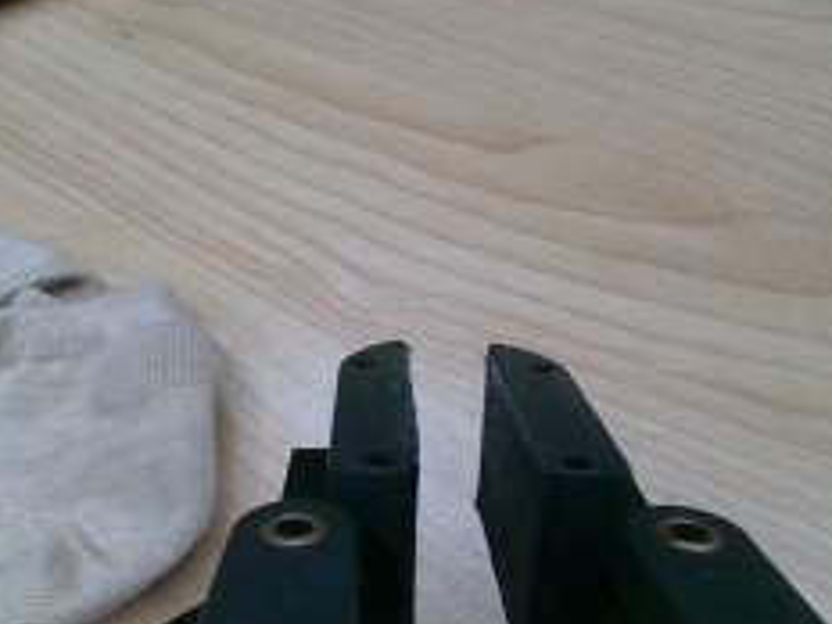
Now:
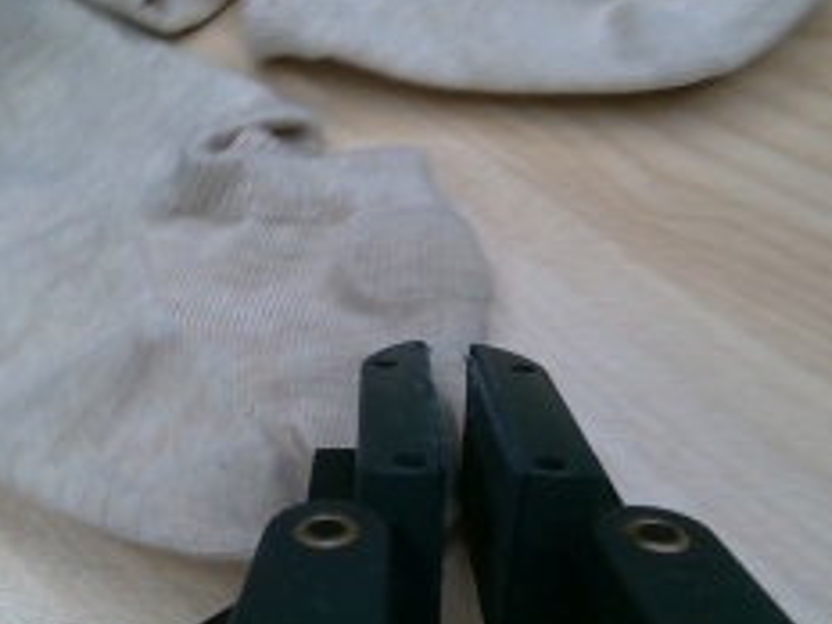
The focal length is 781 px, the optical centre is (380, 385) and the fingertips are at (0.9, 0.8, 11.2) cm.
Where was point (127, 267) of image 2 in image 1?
out of view
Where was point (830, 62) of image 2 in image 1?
[512, 171]
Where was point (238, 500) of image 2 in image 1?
[13, 598]
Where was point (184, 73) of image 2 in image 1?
out of view
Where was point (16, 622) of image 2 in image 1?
out of view
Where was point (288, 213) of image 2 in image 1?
[56, 350]
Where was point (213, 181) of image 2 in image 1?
out of view
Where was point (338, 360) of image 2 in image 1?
[95, 464]
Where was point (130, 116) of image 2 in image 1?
out of view
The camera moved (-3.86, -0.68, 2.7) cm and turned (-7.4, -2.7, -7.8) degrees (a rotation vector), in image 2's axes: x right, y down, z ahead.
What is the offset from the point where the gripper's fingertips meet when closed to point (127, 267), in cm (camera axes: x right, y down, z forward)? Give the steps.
Match in image 1: out of view, so can't triangulate
Depth by eye ≈ 11.6 cm
Right of the camera = (x − centre x) × depth ÷ focal length = (127 − 380) × 11.6 ÷ 781 = -3.8 cm
Down from the camera = (y − centre y) × depth ÷ focal length = (267 − 385) × 11.6 ÷ 781 = -1.8 cm
Offset = (right, down, depth) − fingertips = (-3.8, -1.8, 11.6) − (0.9, 0.8, 11.2) = (-4.7, -2.6, 0.4) cm
Between the fingers? no
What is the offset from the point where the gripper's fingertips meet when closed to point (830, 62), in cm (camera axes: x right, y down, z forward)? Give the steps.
Match in image 1: (512, 171)
Lens distortion: small
With the camera's turn undone = (512, 171) rotated by (7.4, 2.7, 7.8) degrees = (593, 79)
Parallax in x = 593 − 830 = -237 px
Pixels from centre = 593 − 380 = 213 px
Depth = (focal length × move right − pixels from centre × move ahead) ÷ parallax = (781 × (-3.86) − 213 × 2.7) ÷ (-237) = (-3014.66 − 575.1) ÷ (-237) = -3589.76 ÷ (-237) = 15.1 cm
Right of the camera = (x − centre x) × depth ÷ focal length = (830 − 380) × 15.1 ÷ 781 = 8.7 cm
Down from the camera = (y − centre y) × depth ÷ focal length = (62 − 385) × 15.1 ÷ 781 = -6.2 cm
Offset = (right, down, depth) − fingertips = (8.7, -6.2, 15.1) − (0.9, 0.8, 11.2) = (7.8, -7.0, 3.9) cm
Between the fingers? no
